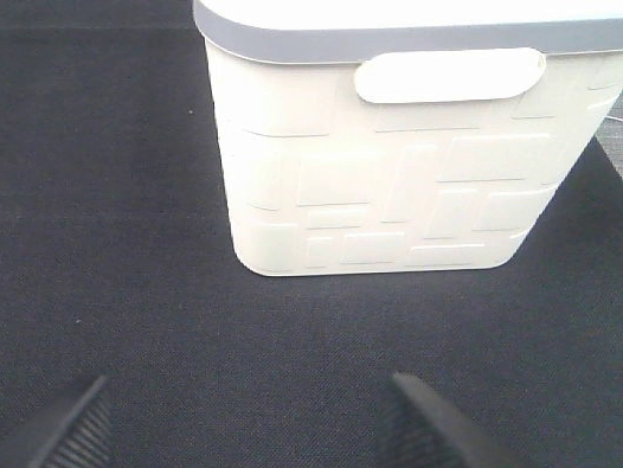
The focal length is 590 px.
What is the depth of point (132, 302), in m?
0.437
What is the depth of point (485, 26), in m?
0.270
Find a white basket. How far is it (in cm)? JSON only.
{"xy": [398, 153], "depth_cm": 33.9}
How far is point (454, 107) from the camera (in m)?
0.311
